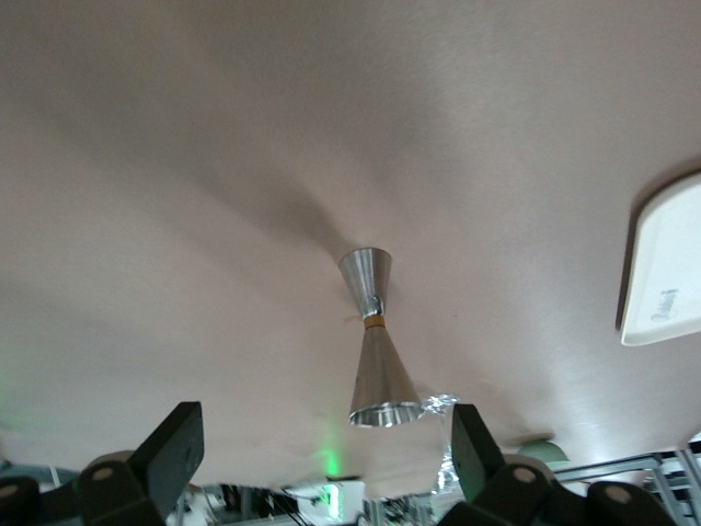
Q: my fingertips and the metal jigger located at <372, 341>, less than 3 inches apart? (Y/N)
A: N
